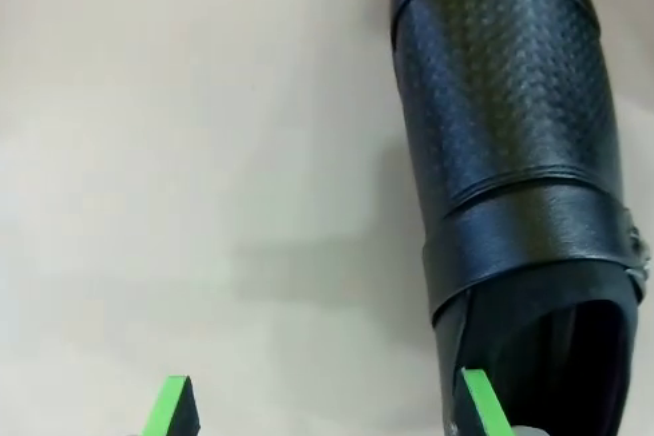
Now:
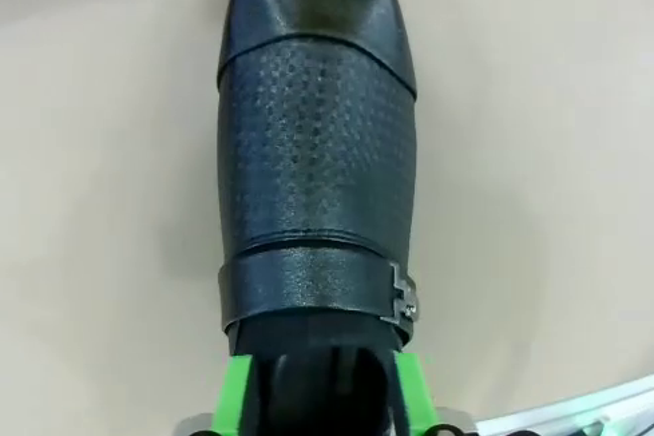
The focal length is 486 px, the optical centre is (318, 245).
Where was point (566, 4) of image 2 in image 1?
[170, 199]
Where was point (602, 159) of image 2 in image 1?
[259, 359]
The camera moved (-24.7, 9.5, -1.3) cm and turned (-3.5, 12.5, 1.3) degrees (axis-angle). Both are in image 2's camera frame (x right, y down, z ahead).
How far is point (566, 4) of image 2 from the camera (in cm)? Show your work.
Match in image 1: (170, 199)
Lens distortion: too large to triangulate
Estimated depth ≈ 21.1 cm
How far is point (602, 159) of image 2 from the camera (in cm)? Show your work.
Match in image 1: (259, 359)
Lens distortion: too large to triangulate
Estimated depth ≈ 24.7 cm
